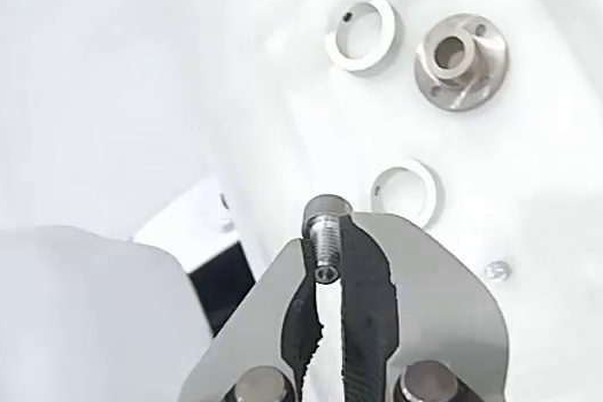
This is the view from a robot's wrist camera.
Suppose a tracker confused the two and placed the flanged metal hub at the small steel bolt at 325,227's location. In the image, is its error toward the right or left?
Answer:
left
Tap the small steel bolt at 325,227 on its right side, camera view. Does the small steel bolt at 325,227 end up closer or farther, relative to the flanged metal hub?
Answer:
farther
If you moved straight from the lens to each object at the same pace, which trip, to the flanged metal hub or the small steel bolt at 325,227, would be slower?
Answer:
the flanged metal hub
